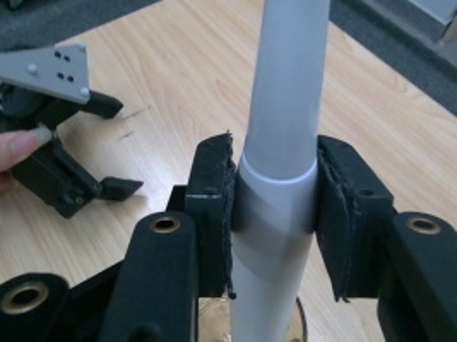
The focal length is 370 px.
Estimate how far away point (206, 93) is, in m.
0.412
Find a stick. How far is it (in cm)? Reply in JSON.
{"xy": [288, 65], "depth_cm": 7.7}
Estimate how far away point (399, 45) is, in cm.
135.9
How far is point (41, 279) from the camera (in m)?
0.061
